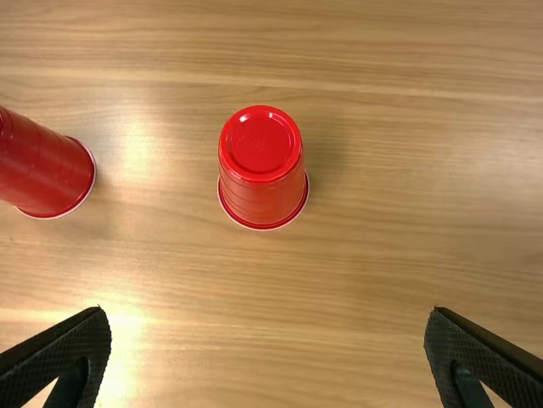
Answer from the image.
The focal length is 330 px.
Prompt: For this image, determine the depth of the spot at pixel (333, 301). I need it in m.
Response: 0.328

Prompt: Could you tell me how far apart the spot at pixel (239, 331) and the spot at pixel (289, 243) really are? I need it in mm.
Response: 100

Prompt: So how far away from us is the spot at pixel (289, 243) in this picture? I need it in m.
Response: 0.341

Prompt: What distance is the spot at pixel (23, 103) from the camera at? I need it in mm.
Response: 379

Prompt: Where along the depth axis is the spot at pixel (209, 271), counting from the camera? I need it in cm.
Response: 33.5

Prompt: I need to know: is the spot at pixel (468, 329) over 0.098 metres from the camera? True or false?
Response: False

